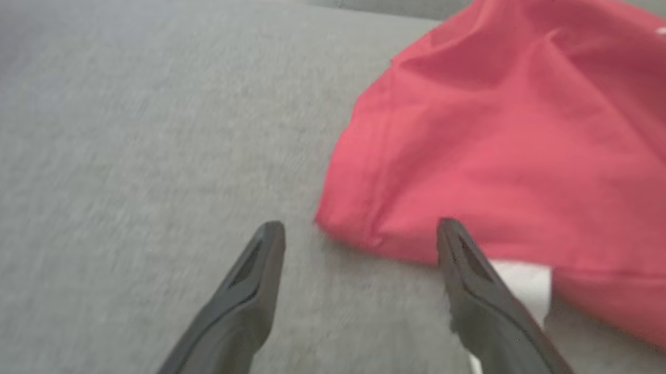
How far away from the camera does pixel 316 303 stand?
12.4 cm

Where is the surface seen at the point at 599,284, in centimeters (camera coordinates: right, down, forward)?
(8.1, 3.0, 11.3)

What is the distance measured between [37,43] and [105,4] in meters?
0.058

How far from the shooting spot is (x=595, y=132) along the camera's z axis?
0.454 ft

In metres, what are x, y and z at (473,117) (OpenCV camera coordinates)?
(0.055, -0.028, 0.153)

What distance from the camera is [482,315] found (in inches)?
2.98

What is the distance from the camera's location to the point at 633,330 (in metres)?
0.117

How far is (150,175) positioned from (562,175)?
5.91 inches

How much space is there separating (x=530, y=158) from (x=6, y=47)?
0.846 ft

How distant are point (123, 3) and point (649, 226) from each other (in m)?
0.302

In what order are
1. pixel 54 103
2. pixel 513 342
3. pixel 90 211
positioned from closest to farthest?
pixel 513 342 → pixel 90 211 → pixel 54 103

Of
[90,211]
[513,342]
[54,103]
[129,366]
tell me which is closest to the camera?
[513,342]

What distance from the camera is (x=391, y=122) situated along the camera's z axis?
0.485 feet

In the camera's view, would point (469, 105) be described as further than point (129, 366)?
Yes

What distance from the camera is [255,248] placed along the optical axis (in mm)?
95

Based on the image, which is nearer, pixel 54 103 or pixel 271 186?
pixel 271 186

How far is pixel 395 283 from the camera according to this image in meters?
0.131

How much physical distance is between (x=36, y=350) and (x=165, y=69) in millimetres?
142

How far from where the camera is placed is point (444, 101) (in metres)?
0.152

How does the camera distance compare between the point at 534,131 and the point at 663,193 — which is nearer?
the point at 663,193

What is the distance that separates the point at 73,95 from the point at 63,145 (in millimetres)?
35

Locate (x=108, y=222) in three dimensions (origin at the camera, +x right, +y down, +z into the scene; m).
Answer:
(-0.077, 0.012, 0.139)

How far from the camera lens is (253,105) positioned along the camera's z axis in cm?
18.9
